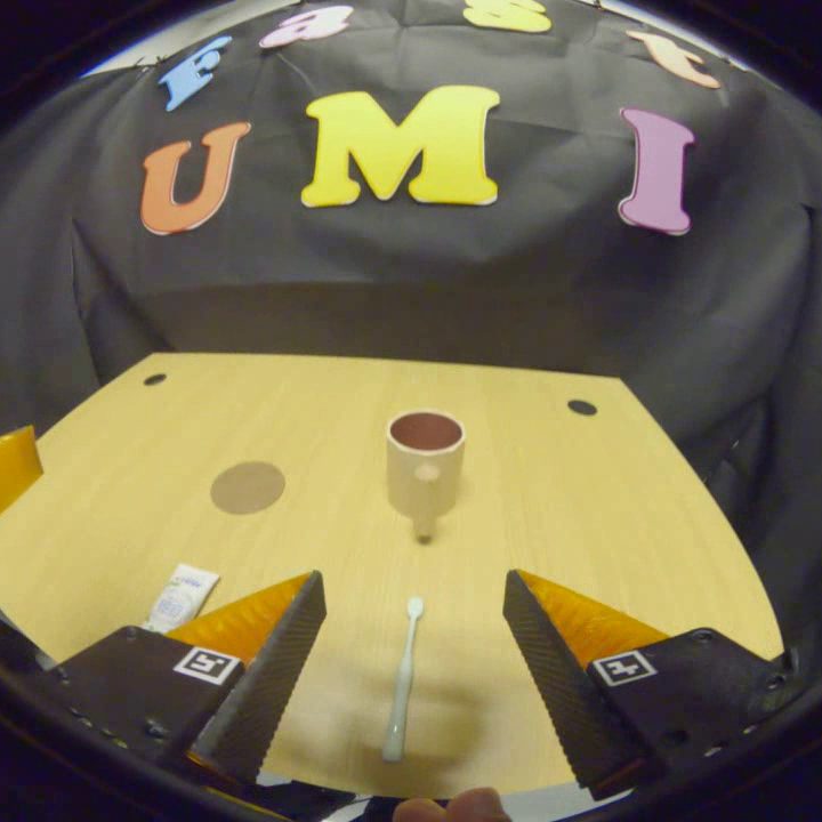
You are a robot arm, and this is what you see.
closer one? the cup / the toothpaste
Reply in plain English.

Weighing the cup against the toothpaste for camera distance, the nearer is the toothpaste.

Any idea how wide the cup is (mm)? Reply in plain English.

The physical width of the cup comes out to 67 mm.

